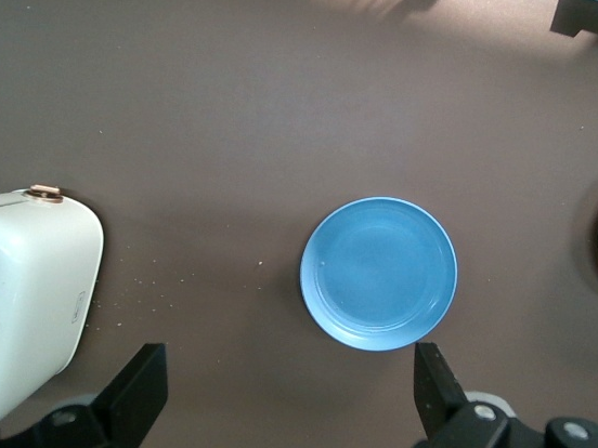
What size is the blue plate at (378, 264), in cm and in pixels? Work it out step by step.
Real size ≈ 19.8 cm
Edge pixels: (301, 273), (456, 273)
Size in pixels = 456 - 301 = 155 px
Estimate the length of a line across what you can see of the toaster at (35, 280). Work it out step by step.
Real size ≈ 22.3 cm
Edge pixels: (35, 185), (35, 390)
Size in pixels = 390 - 185 = 205 px
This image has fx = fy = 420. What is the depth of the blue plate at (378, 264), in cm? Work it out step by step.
Distance = focal length * real size / size in pixels = 420 * 19.8 / 155 = 53.7 cm
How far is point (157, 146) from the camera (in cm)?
52.5
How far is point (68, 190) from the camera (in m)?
0.52
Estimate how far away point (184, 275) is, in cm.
53.9
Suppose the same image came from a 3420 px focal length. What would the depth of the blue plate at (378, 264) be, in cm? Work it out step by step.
Distance = focal length * real size / size in pixels = 3420 * 19.8 / 155 = 436.9 cm
